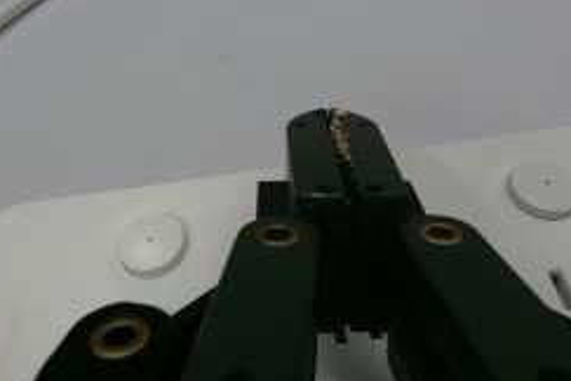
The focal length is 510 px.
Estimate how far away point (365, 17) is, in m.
0.208
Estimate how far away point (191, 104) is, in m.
0.182
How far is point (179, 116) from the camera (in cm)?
17.8
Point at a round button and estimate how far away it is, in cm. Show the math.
Location: (151, 243)
Opposite edges: (118, 245), (186, 245)
Size in the image = 186 - 118 = 68 px
Real size ~ 1.4 cm
Depth = focal length * real size / size in the image = 510 * 1.4 / 68 = 10.5 cm
